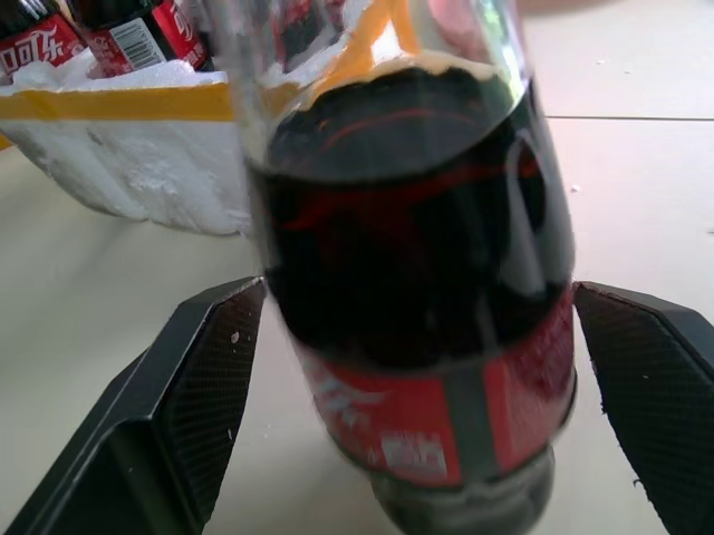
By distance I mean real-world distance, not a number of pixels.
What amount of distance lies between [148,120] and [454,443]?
19.0 cm

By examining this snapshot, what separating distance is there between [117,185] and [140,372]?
23.5 centimetres

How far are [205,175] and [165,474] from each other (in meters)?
0.178

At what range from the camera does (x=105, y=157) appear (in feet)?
0.788

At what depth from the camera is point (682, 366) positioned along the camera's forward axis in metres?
0.064

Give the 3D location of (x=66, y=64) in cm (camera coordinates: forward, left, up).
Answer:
(25.7, 17.1, 12.1)

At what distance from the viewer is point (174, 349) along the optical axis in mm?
66

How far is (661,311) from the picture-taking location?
71 mm

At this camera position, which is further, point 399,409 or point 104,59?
point 104,59

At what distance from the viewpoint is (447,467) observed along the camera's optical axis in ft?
0.241

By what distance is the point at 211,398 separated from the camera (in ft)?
0.228

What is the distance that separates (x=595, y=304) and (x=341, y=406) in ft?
0.174

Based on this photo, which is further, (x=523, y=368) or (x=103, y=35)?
(x=103, y=35)

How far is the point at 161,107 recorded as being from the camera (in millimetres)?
184

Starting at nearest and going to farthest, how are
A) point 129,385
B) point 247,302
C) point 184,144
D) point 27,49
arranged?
point 129,385 < point 247,302 < point 184,144 < point 27,49

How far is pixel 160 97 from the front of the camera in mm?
179

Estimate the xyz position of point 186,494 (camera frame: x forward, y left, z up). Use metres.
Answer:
(0.063, 0.024, -0.033)

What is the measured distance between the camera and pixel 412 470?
0.075 metres

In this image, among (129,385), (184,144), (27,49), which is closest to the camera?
(129,385)

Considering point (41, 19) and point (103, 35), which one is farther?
point (41, 19)

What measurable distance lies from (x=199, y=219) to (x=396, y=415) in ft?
0.695

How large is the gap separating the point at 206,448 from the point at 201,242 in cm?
20.3

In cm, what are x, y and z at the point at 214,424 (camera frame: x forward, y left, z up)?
(7.0, 2.2, -2.5)
